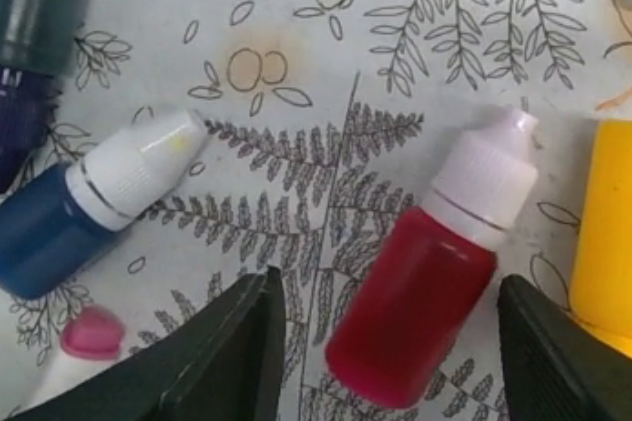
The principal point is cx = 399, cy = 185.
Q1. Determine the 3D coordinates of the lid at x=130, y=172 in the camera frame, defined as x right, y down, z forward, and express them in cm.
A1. [-5.3, -0.3, 15.5]

